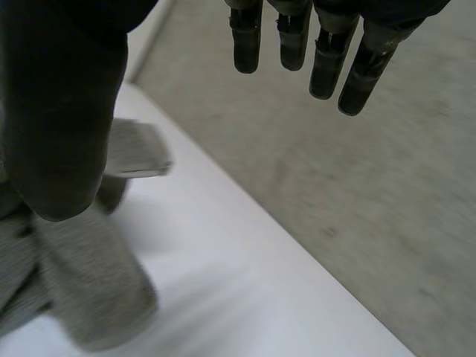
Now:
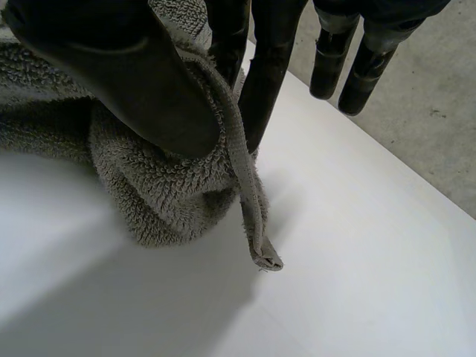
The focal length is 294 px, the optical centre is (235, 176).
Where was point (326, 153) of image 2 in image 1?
[317, 340]
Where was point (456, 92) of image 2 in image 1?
[442, 278]
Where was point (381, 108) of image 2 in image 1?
[372, 279]
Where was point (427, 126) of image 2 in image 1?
[418, 305]
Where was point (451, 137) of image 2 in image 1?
[444, 322]
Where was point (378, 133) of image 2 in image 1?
[370, 303]
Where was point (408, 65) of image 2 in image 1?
[395, 244]
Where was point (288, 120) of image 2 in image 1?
[280, 298]
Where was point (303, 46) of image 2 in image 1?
[299, 210]
